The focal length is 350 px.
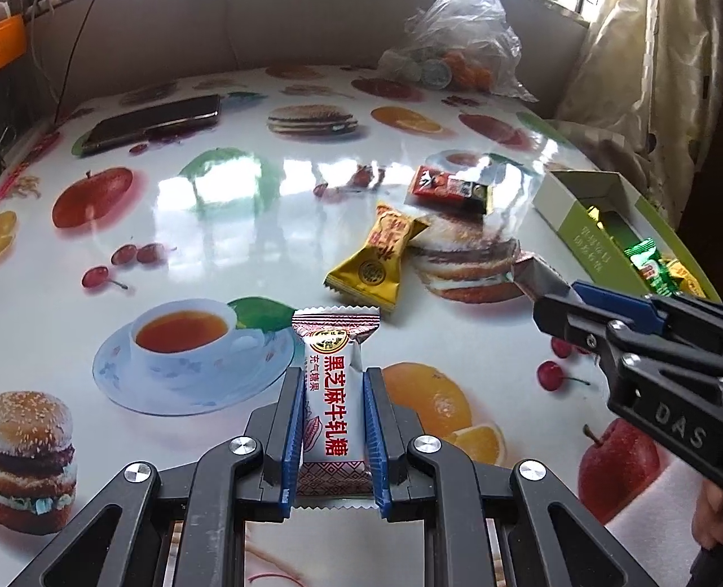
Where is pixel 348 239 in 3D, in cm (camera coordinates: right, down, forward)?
(-0.8, -3.4, 21.8)

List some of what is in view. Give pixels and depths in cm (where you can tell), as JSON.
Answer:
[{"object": "white nougat candy", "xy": [330, 392], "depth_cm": 10.7}, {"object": "curtain", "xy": [660, 54]}, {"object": "phone", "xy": [152, 124], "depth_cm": 28.6}]

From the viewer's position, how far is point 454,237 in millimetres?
233

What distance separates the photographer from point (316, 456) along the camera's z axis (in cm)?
9.5

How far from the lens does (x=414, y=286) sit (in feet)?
0.661

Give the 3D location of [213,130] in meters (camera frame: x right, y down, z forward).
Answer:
(-0.144, -0.163, 0.294)

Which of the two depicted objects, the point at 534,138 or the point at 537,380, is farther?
the point at 534,138

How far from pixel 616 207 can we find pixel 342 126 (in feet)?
1.037

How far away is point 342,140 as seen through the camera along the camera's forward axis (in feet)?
0.981

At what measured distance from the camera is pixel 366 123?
329 mm

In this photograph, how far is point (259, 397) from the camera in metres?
0.149

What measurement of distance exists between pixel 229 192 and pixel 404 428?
0.701ft

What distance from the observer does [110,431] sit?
12.4 cm

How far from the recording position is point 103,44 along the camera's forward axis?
311mm

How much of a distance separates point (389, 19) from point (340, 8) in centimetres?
8.5

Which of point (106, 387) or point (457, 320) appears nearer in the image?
point (106, 387)

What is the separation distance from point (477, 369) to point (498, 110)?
417 mm
